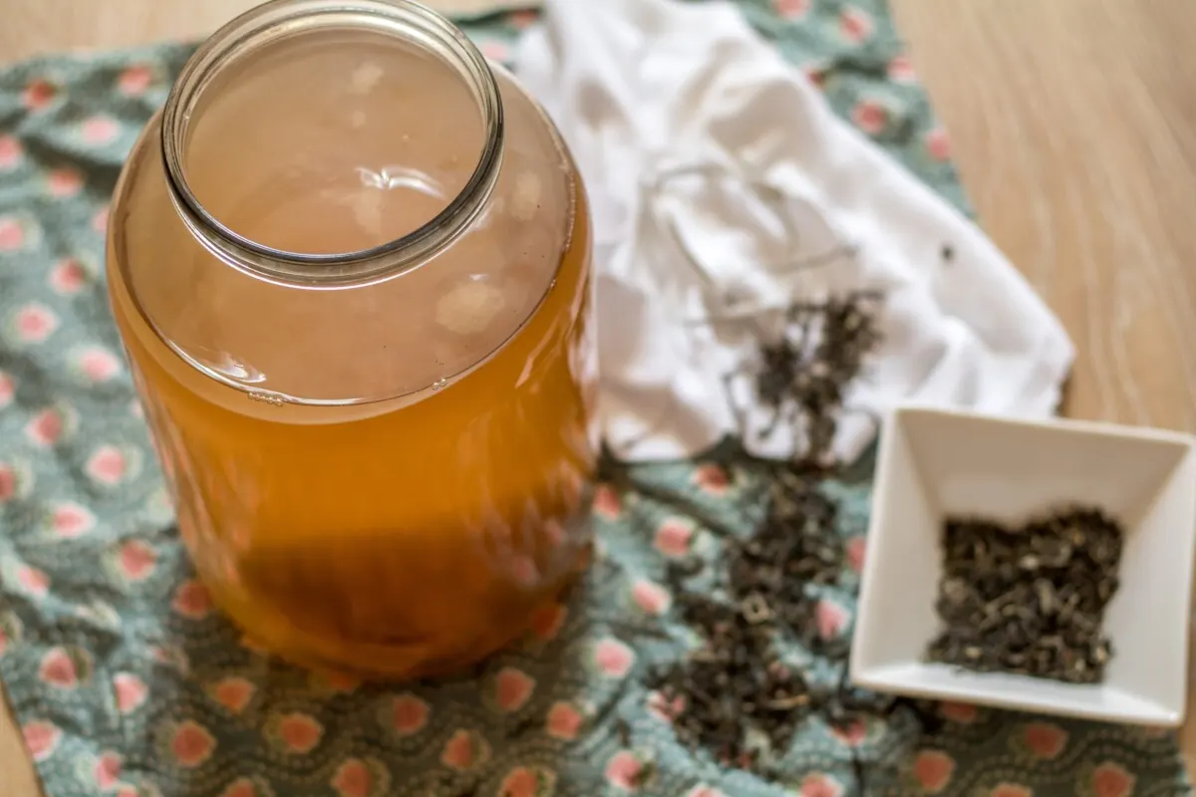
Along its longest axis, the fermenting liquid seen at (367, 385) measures 18.3 cm.
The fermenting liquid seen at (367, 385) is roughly 12.9 cm across.
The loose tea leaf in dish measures 5.8 cm across.
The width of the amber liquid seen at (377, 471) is 16.3 cm.
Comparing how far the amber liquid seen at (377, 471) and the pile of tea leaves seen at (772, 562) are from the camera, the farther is the pile of tea leaves.
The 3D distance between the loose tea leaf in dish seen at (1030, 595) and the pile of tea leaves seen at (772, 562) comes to 9.0 cm.
